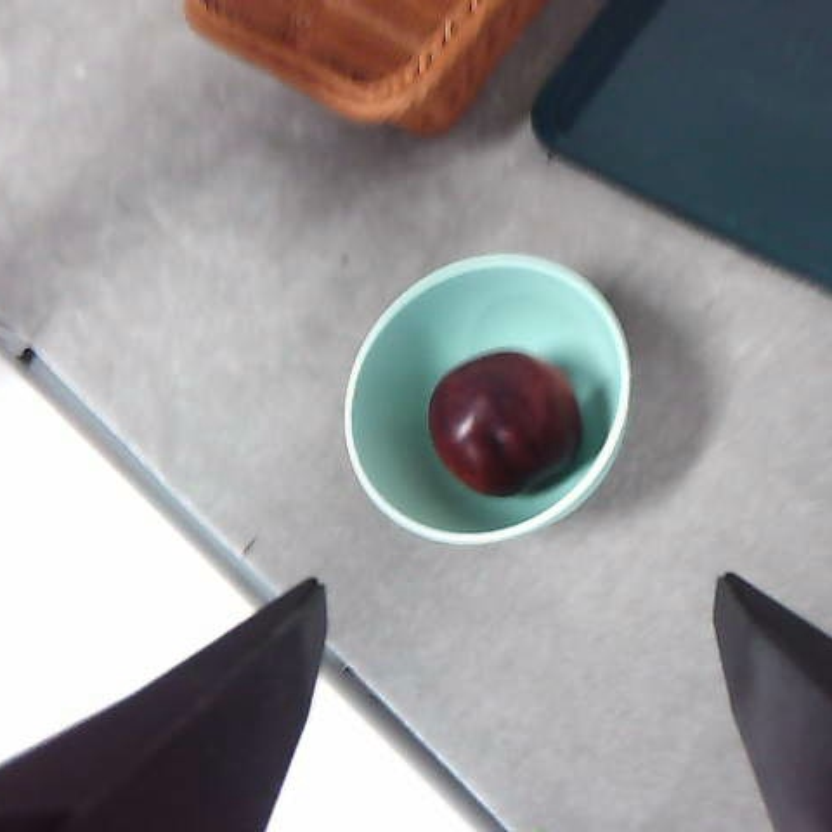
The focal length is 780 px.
Would a person carrying the teal bowl seen at [498, 302] over to the wicker basket seen at [352, 51] have to move it toward the right or the left side of the photo?
Left.
Someone wants to drag the plum to the wicker basket seen at [352, 51]. Do they drag it right or left in the picture?
Left.
Vertically in the frame, which direction is the wicker basket seen at [352, 51] from the plum: down or up?
Up.
